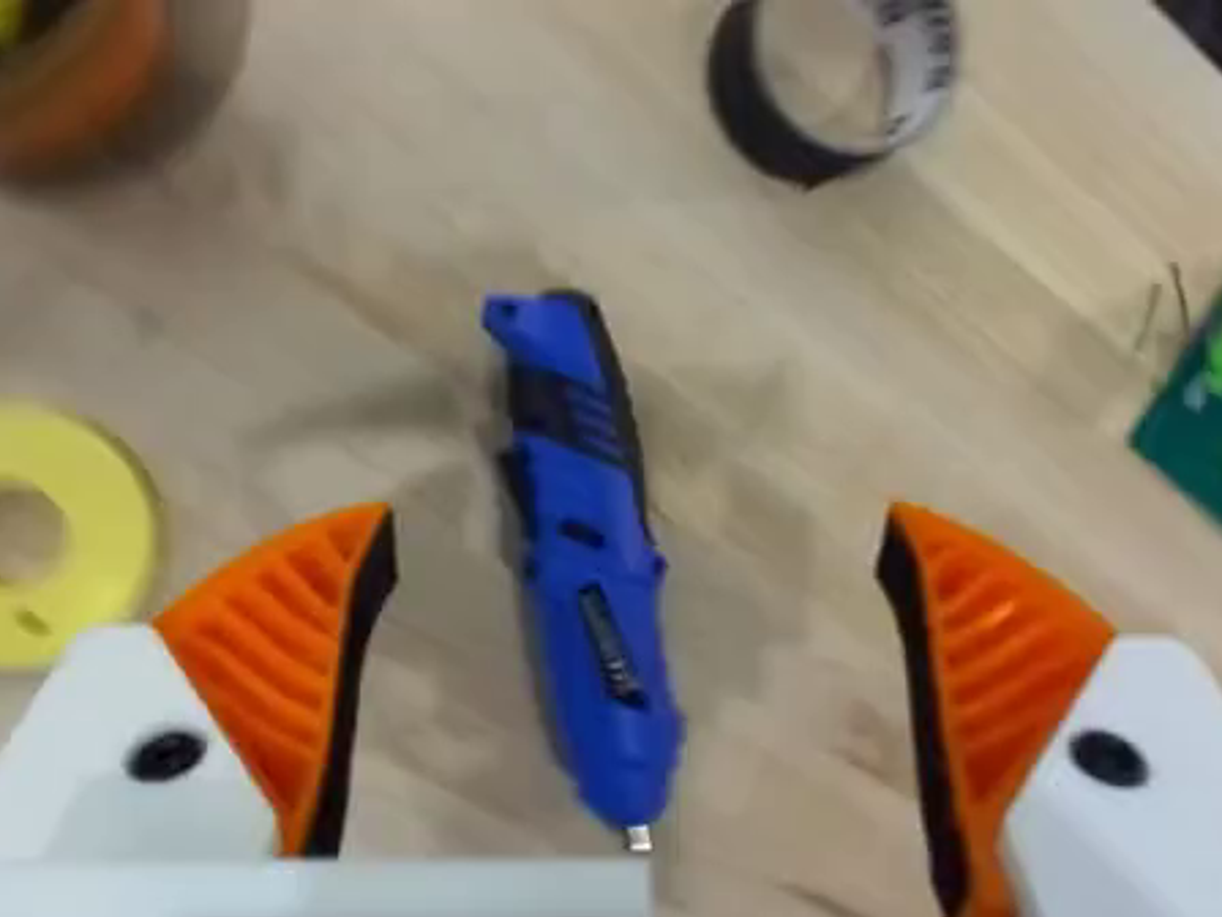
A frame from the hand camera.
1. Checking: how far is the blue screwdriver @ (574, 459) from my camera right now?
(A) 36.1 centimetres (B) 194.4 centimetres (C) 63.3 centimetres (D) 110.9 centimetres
(A)
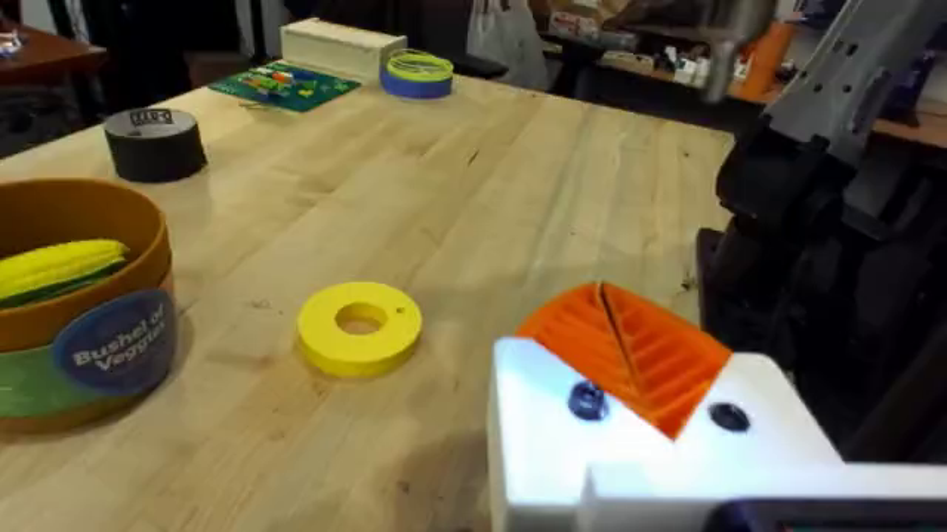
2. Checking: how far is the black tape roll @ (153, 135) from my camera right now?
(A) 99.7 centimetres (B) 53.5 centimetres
(B)
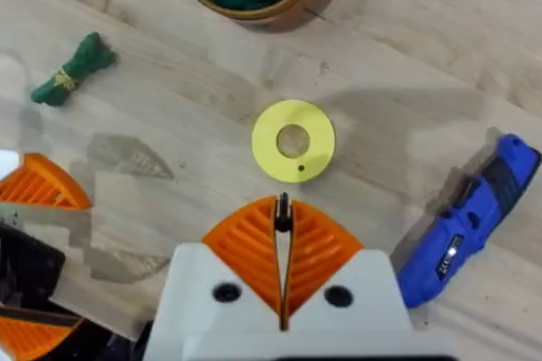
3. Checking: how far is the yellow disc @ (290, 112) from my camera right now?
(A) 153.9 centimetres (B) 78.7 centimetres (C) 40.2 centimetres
(C)
